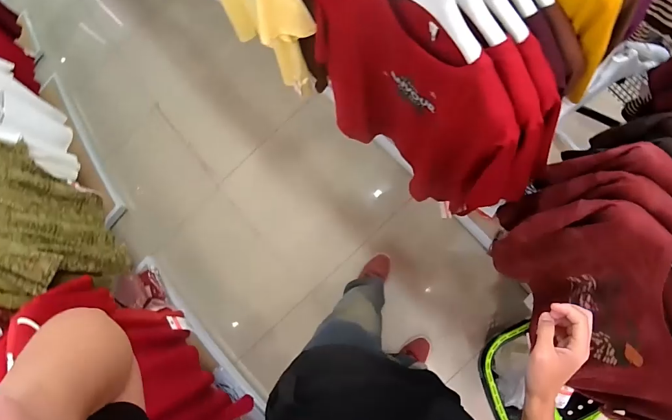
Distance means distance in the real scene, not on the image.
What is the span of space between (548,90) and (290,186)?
1255mm

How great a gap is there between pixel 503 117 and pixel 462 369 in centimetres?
110.6

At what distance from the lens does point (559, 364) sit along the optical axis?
0.391 meters

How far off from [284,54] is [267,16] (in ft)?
0.608

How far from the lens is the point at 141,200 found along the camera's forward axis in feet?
5.999

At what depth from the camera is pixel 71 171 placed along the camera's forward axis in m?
1.174

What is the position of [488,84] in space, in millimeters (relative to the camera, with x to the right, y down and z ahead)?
(193, -164, 473)

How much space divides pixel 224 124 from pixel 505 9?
1425 millimetres

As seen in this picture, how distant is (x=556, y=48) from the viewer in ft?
1.581

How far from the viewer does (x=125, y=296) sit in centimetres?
145.4

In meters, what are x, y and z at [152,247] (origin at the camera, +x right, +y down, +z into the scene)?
(-0.853, 0.162, 1.718)

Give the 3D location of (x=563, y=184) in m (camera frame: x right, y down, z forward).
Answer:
(0.387, -0.049, 0.609)

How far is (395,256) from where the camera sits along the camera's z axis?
1571mm

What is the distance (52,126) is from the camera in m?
1.187

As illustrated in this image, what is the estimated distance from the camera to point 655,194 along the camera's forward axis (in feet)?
1.309

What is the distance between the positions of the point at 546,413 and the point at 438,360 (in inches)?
40.24

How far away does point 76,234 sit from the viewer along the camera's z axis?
96.7cm

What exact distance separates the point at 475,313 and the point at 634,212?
107.2 cm
